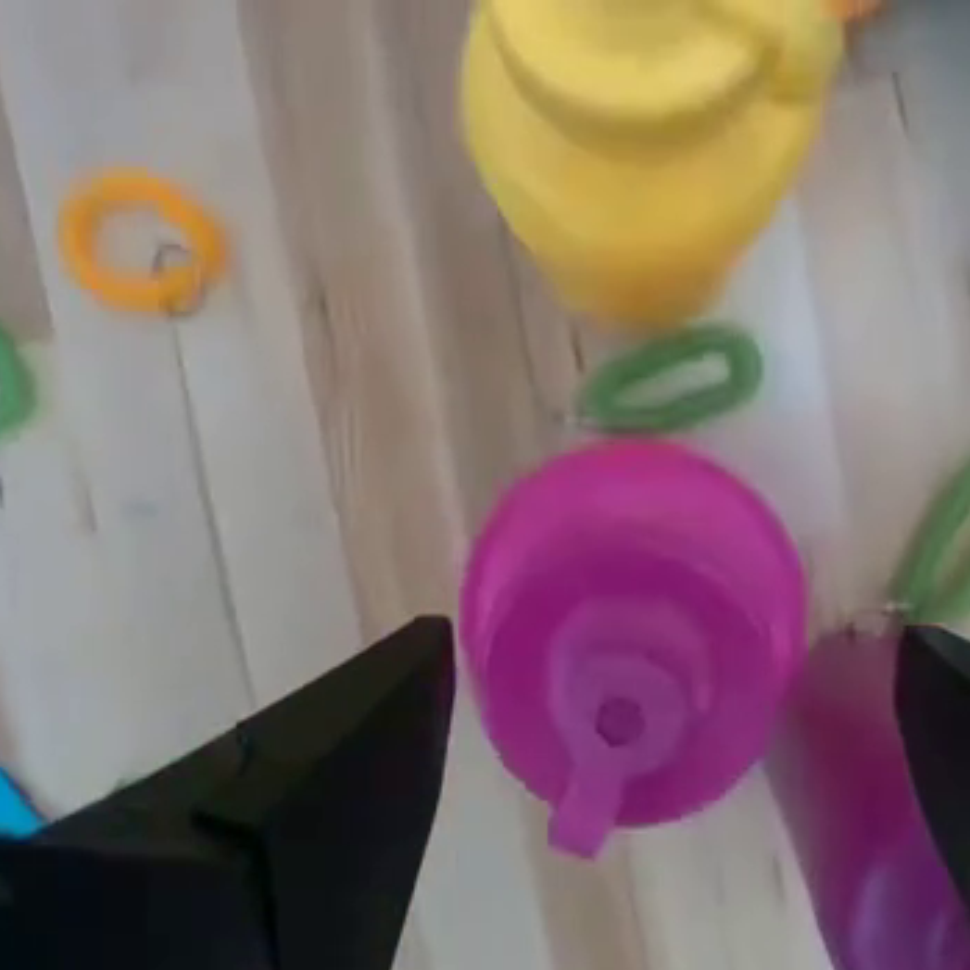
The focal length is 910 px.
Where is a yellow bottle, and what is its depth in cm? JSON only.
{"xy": [637, 98], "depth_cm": 13.1}
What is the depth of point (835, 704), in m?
0.26
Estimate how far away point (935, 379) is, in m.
0.31
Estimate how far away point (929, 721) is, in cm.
9.7
